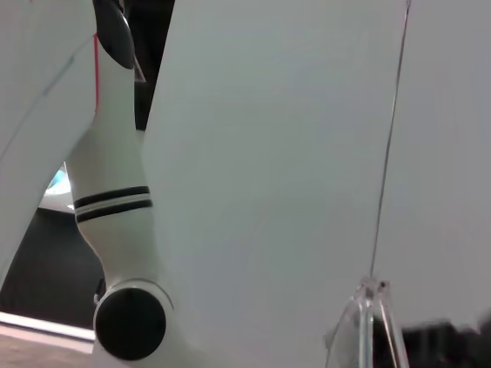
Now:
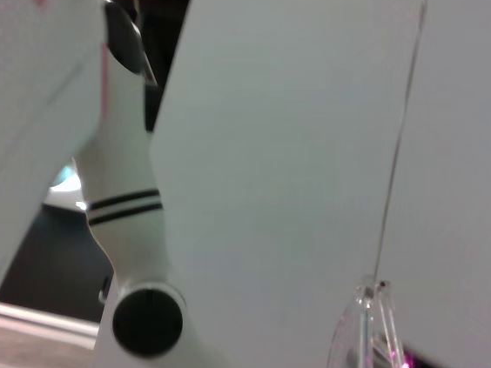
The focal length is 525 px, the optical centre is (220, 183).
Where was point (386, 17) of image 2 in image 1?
[376, 12]
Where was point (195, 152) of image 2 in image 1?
[187, 150]
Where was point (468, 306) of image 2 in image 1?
[464, 298]
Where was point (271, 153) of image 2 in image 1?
[263, 150]
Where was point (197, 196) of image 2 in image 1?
[190, 194]
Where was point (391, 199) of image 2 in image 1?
[384, 193]
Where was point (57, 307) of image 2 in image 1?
[52, 312]
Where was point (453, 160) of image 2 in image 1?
[445, 153]
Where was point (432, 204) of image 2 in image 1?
[425, 198]
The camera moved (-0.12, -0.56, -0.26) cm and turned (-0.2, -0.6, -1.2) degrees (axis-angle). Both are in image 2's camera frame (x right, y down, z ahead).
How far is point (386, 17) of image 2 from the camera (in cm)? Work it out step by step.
In image 1: (376, 12)
Lens distortion: small
Without the rotation = (376, 12) rotated by (0.2, 0.6, 1.2) degrees = (386, 13)
Parallax in y = 13 - 17 = -4 px, too small to triangulate
Depth ≈ 72.9 cm
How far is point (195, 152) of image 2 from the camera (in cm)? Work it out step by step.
In image 1: (187, 150)
Lens distortion: small
Without the rotation = (187, 150) rotated by (0.2, 0.6, 1.2) degrees = (193, 148)
Parallax in y = 148 - 152 = -4 px, too small to triangulate
Depth ≈ 69.5 cm
